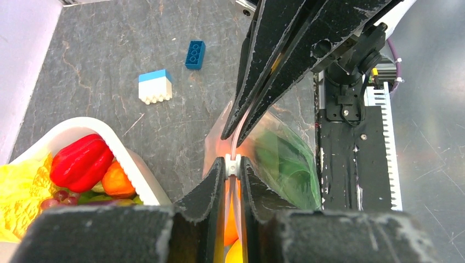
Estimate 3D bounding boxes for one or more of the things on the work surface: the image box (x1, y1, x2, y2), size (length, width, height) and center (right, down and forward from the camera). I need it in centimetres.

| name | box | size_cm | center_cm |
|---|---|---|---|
| white and blue block | [139, 69, 172, 105] | [6.7, 6.3, 3.2] | [-16.8, -9.6, 52.9] |
| blue toy brick | [185, 41, 206, 70] | [6.8, 3.6, 2.1] | [-8.3, -17.2, 54.1] |

